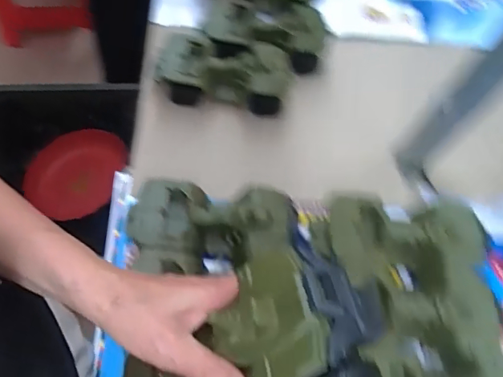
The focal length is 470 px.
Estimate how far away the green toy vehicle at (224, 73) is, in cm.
66.2
